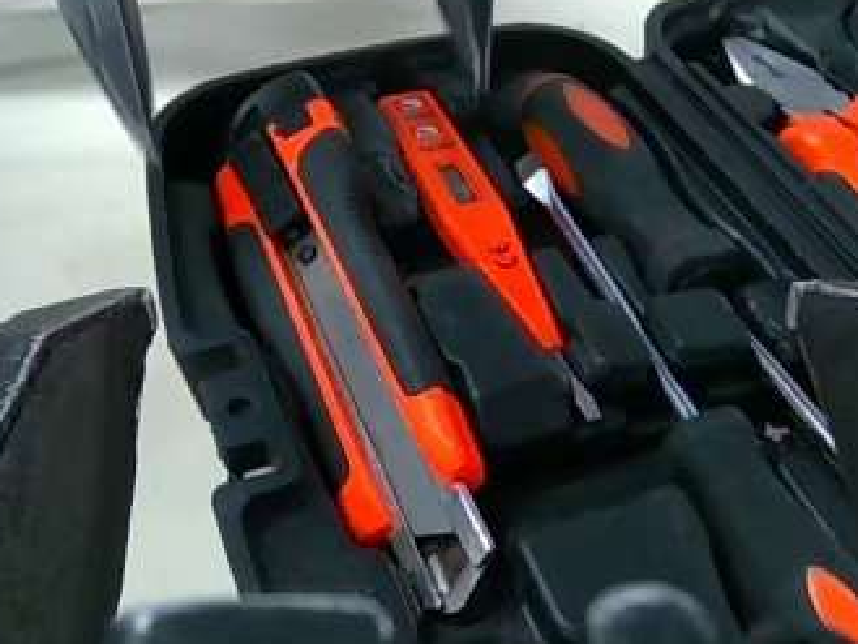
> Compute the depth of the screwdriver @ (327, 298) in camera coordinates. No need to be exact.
about 230 millimetres
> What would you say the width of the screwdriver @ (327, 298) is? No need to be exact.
about 31 millimetres
